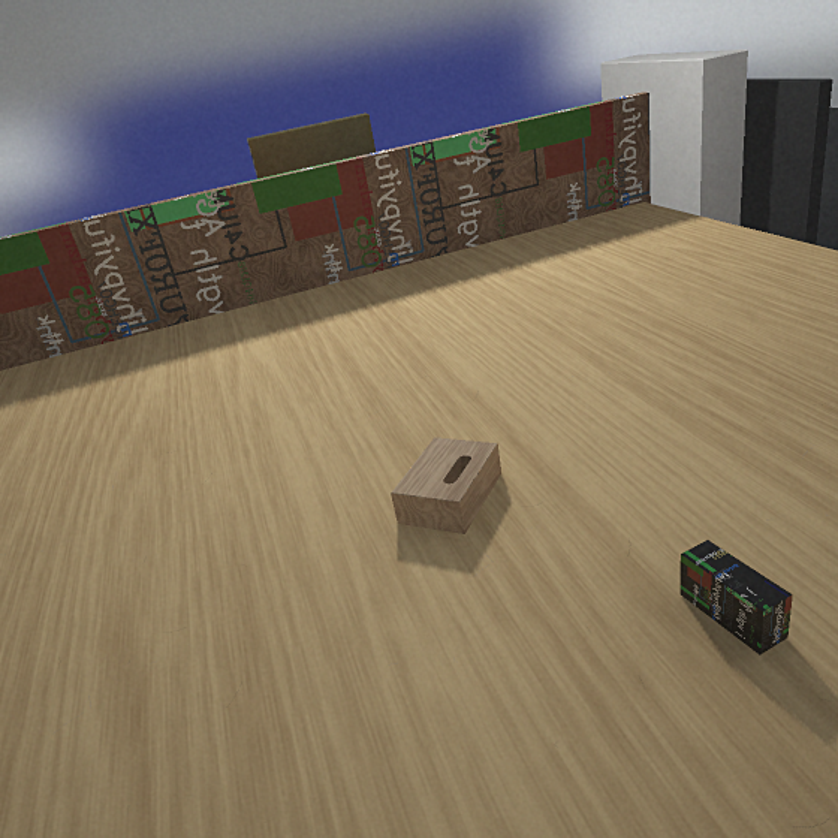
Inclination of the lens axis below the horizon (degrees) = 28
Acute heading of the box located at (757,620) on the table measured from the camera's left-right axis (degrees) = 63
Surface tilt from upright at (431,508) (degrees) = 0
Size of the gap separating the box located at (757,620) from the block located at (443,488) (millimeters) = 142
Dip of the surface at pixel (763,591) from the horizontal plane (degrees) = 0
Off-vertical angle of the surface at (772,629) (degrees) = 0
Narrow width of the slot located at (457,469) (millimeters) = 10
